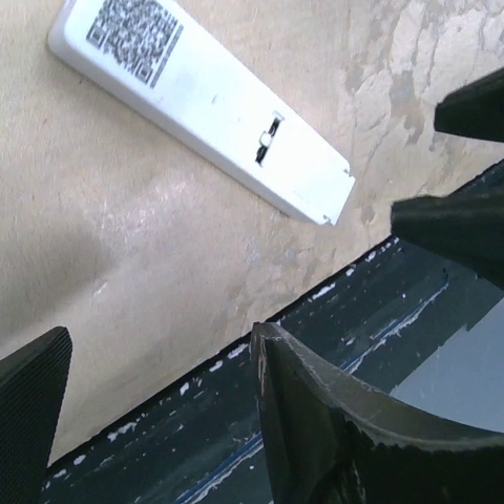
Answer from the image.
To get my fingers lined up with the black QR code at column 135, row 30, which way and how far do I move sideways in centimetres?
1.0 cm left
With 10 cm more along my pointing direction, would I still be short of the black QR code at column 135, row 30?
No
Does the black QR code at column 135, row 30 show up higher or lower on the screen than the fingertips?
Higher
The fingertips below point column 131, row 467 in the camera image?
No
